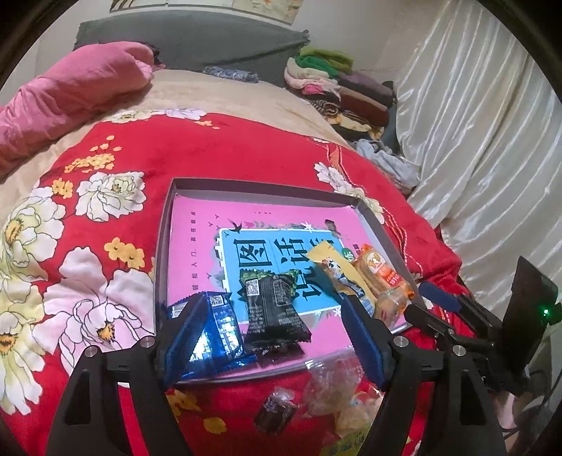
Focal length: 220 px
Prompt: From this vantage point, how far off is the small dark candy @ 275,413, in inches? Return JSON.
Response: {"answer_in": 4.9}

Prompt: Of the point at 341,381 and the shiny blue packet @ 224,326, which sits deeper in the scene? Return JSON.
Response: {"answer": "shiny blue packet @ 224,326"}

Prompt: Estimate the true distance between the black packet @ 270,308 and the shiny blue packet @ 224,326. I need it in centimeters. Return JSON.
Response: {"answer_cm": 4.0}

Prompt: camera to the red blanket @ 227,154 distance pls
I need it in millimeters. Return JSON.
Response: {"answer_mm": 370}

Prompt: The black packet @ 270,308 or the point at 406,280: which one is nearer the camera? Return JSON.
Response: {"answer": "black packet @ 270,308"}

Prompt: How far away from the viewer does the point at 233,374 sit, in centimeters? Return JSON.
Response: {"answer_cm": 14.3}

